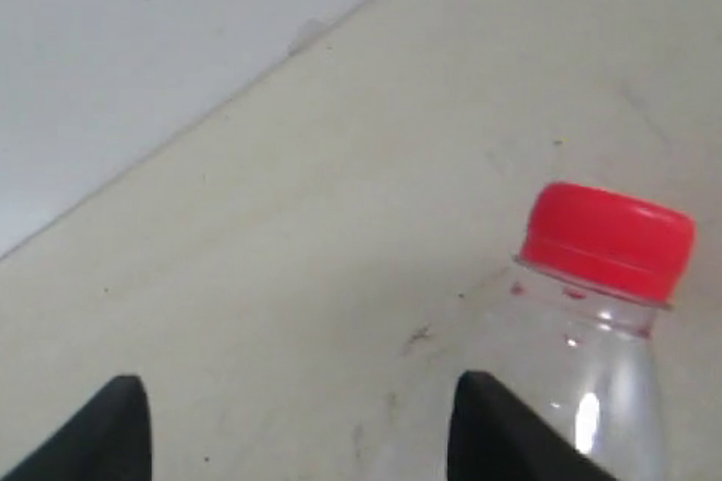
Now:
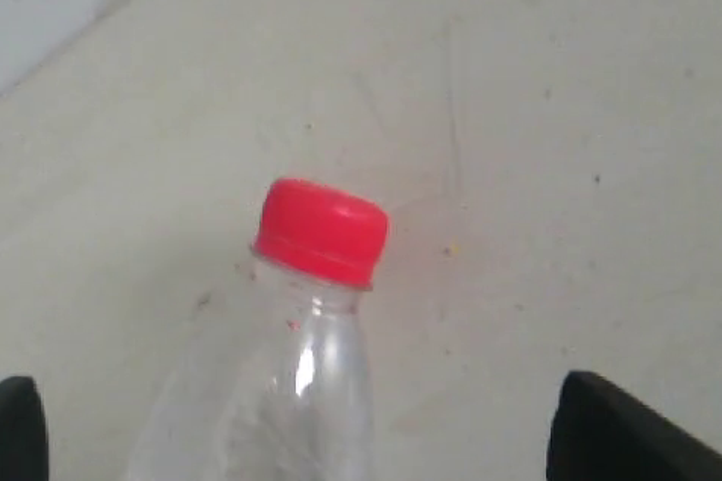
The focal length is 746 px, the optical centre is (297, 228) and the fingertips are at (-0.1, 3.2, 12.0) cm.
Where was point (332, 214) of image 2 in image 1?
[631, 215]
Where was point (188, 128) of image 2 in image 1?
[401, 154]
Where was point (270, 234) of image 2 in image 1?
[546, 240]
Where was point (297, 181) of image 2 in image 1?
[575, 184]
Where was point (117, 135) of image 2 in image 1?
[315, 166]
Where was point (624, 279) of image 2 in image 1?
out of view
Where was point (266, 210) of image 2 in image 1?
[537, 214]
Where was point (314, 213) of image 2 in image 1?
[607, 214]
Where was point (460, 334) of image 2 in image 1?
out of view
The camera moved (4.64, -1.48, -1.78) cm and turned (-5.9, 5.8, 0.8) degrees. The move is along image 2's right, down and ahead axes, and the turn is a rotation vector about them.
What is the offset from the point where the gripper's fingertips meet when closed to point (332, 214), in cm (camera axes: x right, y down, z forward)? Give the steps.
Match in image 1: (631, 215)
Lens distortion: small
Corrected for the turn = (631, 215) rotated by (5.9, -5.8, -0.8) degrees = (545, 136)
Shift in x = 545 - 332 = 213 px
Pixels from centre = 545 - 297 = 248 px
Depth = (focal length × move right - pixels from centre × move ahead) / shift = (746 × 4.64 - 248 × (-1.78)) / 213 = (3461.44 - (-441.44)) / 213 = 3902.88 / 213 = 18.3 cm
Right of the camera = (x - centre x) × depth / focal length = (332 - 297) × 18.3 / 746 = 0.9 cm
Down from the camera = (y - centre y) × depth / focal length = (214 - 228) × 18.3 / 746 = -0.3 cm
Offset = (right, down, depth) - fingertips = (0.9, -0.3, 18.3) - (-0.1, 3.2, 12.0) = (1.0, -3.5, 6.3) cm
Between the fingers? no
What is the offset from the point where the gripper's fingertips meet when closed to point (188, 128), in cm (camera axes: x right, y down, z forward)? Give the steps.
Match in image 1: (401, 154)
Lens distortion: small
Corrected for the turn = (401, 154) rotated by (5.9, -5.8, -0.8) degrees = (324, 75)
Shift in x = 324 - 188 = 136 px
Pixels from centre = 324 - 297 = 27 px
Depth = (focal length × move right - pixels from centre × move ahead) / shift = (746 × 4.64 - 27 × (-1.78)) / 136 = (3461.44 - (-48.06)) / 136 = 3509.5 / 136 = 25.8 cm
Right of the camera = (x - centre x) × depth / focal length = (188 - 297) × 25.8 / 746 = -3.8 cm
Down from the camera = (y - centre y) × depth / focal length = (128 - 228) × 25.8 / 746 = -3.5 cm
Offset = (right, down, depth) - fingertips = (-3.8, -3.5, 25.8) - (-0.1, 3.2, 12.0) = (-3.7, -6.7, 13.8) cm
Between the fingers? no
